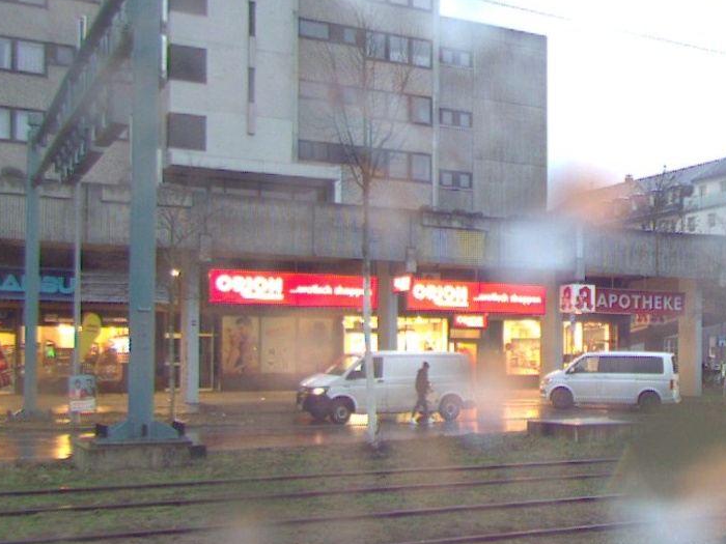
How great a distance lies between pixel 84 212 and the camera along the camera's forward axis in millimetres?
32602

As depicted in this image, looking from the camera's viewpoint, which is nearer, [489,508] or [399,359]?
[489,508]

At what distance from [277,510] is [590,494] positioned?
2.97 metres

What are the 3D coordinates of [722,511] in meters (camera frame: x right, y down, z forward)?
(3.07, 1.97, 8.32)

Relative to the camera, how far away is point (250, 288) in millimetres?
35927

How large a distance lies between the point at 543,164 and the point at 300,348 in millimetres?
26860

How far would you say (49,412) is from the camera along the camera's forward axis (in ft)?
90.4

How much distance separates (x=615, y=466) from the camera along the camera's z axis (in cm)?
1200

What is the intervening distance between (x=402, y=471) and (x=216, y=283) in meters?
24.4

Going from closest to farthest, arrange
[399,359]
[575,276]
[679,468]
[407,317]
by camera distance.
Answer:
1. [679,468]
2. [399,359]
3. [575,276]
4. [407,317]

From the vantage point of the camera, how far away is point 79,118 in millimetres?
20962

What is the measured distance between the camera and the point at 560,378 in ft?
113

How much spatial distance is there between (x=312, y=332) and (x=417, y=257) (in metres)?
5.36

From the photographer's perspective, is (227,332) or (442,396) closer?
(442,396)

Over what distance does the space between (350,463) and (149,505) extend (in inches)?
141

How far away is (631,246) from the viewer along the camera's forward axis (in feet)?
132

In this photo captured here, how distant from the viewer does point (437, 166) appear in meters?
60.5

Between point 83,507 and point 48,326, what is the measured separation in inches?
1434

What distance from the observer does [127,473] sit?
38.8 ft

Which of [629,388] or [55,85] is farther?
[629,388]

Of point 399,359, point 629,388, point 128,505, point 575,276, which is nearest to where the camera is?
point 128,505

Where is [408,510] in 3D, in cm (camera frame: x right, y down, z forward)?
(40, 197, 873)

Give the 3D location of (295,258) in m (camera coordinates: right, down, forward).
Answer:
(-2.65, -0.48, 42.52)
